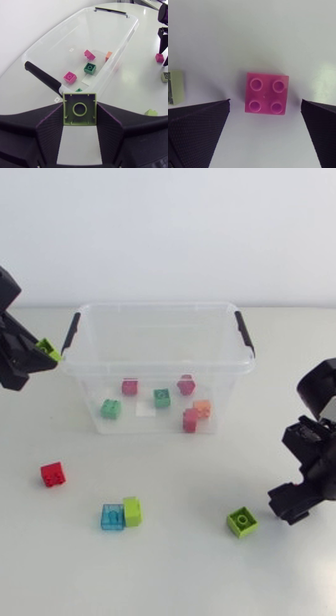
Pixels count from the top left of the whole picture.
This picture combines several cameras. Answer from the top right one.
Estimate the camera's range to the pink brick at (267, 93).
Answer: 0.097 m or so.
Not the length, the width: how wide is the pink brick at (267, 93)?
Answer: Around 0.031 m, I'd say.
